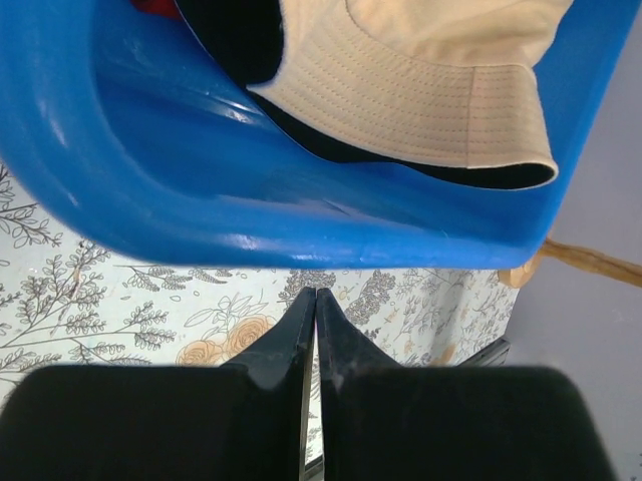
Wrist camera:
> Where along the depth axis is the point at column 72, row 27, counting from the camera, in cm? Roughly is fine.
6 cm from the camera.
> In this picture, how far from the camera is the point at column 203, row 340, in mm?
Looks like 260 mm.
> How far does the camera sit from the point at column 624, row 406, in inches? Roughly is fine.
27 in.
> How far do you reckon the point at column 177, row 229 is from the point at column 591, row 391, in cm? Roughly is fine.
Roughly 87 cm.
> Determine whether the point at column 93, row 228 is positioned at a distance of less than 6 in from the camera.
Yes
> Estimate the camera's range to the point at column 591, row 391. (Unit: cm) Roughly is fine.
72 cm from the camera.
